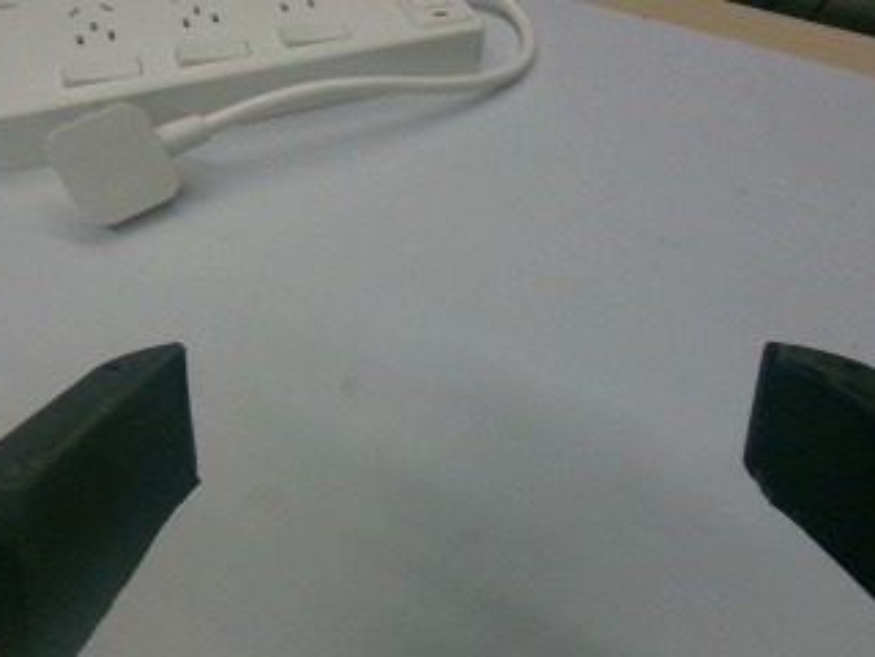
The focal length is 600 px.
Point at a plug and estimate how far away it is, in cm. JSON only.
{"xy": [108, 154], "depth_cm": 20.8}
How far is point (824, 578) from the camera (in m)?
0.17
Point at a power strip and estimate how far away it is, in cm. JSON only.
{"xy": [181, 58], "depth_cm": 24.5}
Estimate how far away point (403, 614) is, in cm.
15.6
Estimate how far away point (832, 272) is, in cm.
23.6
